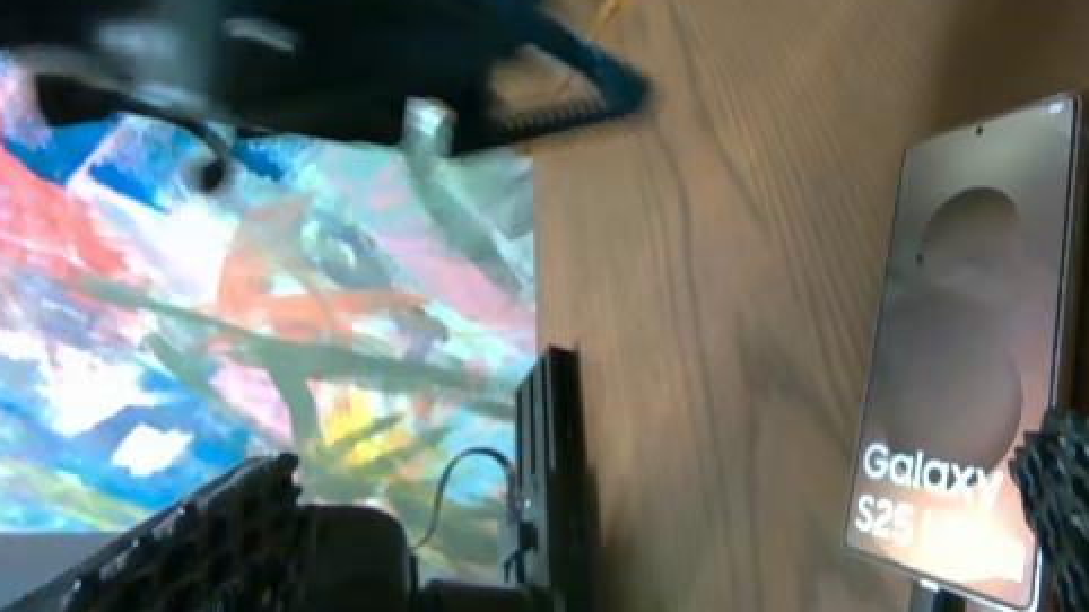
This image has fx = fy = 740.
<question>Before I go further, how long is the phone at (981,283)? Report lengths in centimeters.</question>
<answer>~16.0 centimeters</answer>
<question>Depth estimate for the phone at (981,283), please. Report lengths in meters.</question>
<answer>~0.250 meters</answer>
